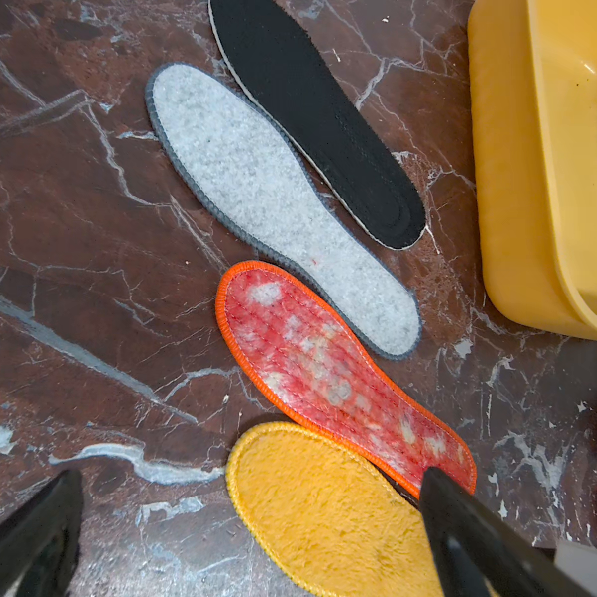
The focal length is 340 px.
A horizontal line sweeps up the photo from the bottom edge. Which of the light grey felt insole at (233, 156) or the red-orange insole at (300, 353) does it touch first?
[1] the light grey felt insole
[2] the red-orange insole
2
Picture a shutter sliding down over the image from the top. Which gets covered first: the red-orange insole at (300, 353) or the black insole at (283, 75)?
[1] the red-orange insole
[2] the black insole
2
